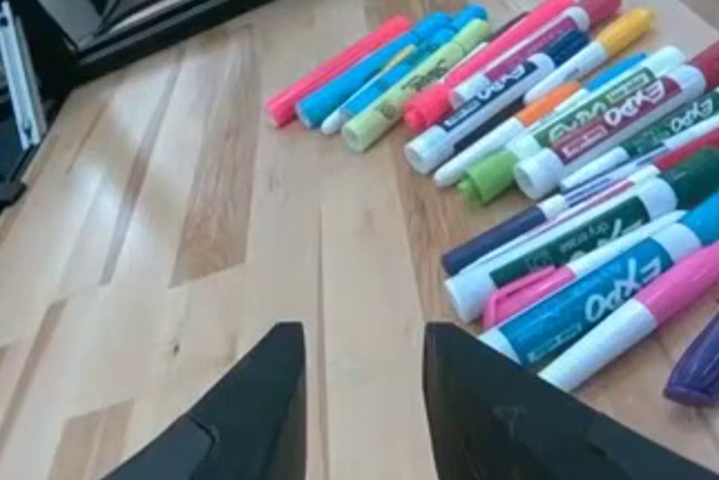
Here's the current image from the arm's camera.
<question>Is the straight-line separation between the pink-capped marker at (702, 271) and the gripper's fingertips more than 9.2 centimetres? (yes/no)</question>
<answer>Yes</answer>
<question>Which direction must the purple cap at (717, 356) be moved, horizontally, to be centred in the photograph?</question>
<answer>left</answer>
